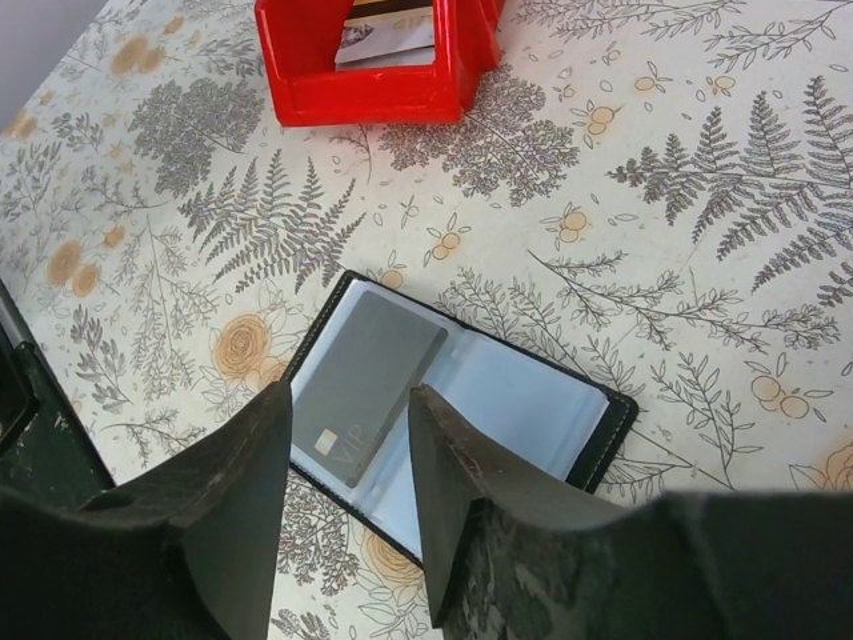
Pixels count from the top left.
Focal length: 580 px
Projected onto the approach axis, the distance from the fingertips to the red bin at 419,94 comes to 8 in.
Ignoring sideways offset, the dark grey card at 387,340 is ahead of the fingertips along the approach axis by 4 in.
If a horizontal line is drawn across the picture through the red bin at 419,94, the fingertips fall below it.
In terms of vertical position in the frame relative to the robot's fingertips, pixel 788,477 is further down.
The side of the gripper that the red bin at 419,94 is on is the right.
